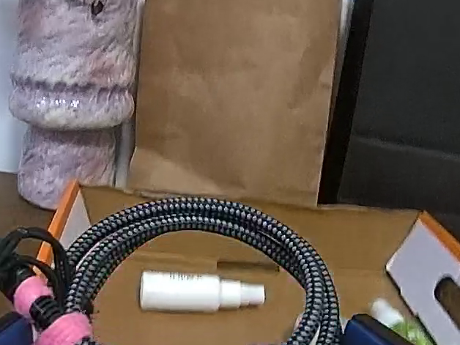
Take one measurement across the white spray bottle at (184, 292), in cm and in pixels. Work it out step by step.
Actual span ≈ 10.0 cm
Endpoints: (138, 290), (265, 297)
Apparent span = √((265 - 138)² + (297 - 290)²) = 127 px
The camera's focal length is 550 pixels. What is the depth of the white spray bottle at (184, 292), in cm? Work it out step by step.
Distance = focal length × actual span / apparent span = 550 × 10.0 / 127 = 43.3 cm
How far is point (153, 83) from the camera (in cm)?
57.4
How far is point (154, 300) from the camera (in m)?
0.405
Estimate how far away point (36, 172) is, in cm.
55.9
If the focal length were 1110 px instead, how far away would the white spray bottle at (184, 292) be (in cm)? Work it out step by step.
Distance = focal length × actual span / apparent span = 1110 × 10.0 / 127 = 87.4 cm
